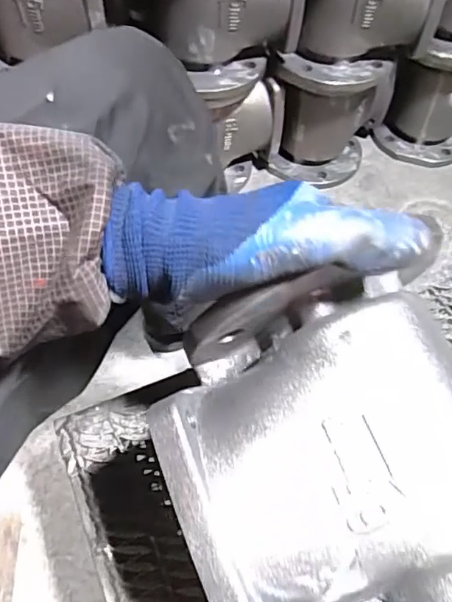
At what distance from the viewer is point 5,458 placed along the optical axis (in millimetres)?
368

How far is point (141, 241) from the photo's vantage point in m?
0.247

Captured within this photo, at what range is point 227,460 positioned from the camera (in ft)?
0.903

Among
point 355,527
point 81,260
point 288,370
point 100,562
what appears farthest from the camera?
point 100,562

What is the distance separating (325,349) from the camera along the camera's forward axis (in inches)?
11.21

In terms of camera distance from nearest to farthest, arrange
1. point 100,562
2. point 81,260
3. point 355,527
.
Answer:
point 81,260
point 355,527
point 100,562

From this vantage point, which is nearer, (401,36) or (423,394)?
(423,394)

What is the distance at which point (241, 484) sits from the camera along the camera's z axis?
26.9 centimetres

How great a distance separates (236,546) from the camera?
0.850 feet

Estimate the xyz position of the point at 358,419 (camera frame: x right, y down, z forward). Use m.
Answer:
(0.067, 0.060, 0.271)

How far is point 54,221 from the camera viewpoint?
246 millimetres

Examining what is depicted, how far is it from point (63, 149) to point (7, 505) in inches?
19.36

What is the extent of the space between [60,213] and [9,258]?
3.0 centimetres

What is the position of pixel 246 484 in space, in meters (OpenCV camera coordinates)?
(0.010, 0.091, 0.269)

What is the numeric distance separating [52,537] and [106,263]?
449 mm

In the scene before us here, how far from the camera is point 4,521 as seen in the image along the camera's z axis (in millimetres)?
571

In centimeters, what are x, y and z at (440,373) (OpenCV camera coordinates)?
(11.4, 3.8, 28.2)

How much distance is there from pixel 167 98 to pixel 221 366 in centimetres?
16.7

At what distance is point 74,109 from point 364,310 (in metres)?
0.193

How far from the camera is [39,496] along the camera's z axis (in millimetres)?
613

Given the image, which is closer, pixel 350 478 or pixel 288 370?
pixel 350 478

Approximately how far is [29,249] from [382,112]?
79.2cm

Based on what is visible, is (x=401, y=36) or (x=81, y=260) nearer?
(x=81, y=260)
